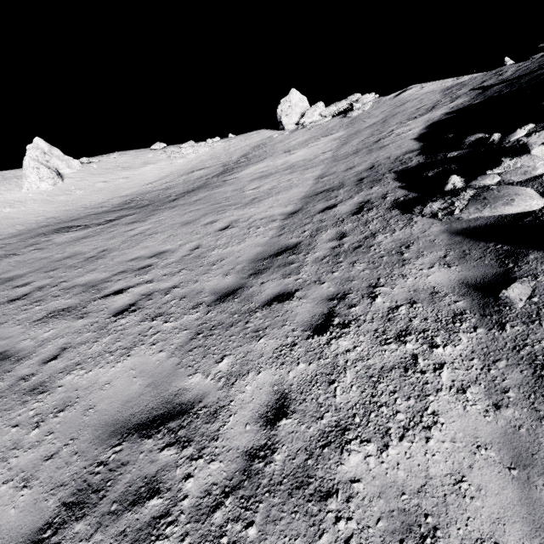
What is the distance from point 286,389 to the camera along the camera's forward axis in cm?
307

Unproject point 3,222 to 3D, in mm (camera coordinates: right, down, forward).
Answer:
(-16669, -3091, 16906)

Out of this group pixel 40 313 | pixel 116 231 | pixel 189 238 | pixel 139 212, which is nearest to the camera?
pixel 40 313

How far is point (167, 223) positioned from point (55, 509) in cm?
949

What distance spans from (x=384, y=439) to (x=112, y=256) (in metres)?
9.07

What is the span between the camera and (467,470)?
2131 mm

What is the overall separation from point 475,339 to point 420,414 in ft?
3.86

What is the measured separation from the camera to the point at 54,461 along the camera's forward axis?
9.61ft

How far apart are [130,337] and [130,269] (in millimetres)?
3368

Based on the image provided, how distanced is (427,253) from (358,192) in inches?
160

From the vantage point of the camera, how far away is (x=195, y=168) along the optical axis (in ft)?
75.2

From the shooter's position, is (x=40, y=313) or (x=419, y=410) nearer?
(x=419, y=410)

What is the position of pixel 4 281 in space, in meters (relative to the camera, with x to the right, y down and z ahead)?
(-8.50, 0.31, 8.65)

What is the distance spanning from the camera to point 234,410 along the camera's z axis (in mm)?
3006

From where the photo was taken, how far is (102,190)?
21656mm

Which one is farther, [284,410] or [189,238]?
[189,238]

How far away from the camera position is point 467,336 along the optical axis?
3105 mm

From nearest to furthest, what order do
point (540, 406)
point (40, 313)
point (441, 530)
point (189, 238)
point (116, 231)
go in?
point (441, 530) < point (540, 406) < point (40, 313) < point (189, 238) < point (116, 231)

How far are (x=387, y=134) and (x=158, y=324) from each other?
538 inches

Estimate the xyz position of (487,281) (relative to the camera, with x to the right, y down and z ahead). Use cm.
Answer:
(289, 13, 365)

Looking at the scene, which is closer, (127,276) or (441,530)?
(441,530)

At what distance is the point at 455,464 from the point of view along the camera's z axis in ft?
7.14

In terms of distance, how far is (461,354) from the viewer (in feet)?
9.63
